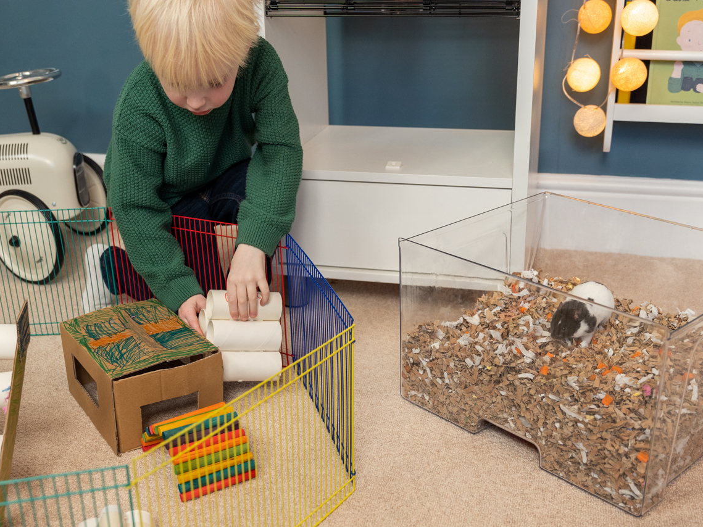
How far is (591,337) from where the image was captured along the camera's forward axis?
894 mm

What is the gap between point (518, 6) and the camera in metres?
1.30

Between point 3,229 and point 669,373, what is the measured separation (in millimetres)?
1419

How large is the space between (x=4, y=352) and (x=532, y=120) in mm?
946

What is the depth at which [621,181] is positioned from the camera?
165cm

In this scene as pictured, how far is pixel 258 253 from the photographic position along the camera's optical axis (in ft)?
3.55

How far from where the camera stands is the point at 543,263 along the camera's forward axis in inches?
48.9

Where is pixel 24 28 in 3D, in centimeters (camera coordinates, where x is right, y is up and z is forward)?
(-92, 66, 185)

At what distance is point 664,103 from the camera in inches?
60.4

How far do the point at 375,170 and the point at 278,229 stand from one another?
278mm

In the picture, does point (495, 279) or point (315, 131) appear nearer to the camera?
point (495, 279)

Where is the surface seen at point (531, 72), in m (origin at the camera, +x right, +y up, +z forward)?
(0.31, 0.33, 1.14)

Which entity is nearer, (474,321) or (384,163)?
(474,321)

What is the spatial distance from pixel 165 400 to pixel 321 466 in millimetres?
327

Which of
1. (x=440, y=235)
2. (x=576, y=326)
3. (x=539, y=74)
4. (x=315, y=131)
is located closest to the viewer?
(x=576, y=326)

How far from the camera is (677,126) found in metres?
1.59

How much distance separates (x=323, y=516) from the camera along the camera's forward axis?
832 millimetres

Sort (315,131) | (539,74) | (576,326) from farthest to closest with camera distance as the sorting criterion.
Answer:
(315,131), (539,74), (576,326)

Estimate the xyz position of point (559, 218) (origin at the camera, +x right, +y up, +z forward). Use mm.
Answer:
(379, 82, 1202)

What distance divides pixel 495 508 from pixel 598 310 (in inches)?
11.3

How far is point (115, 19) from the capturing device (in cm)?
180

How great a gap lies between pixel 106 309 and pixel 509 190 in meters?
0.75
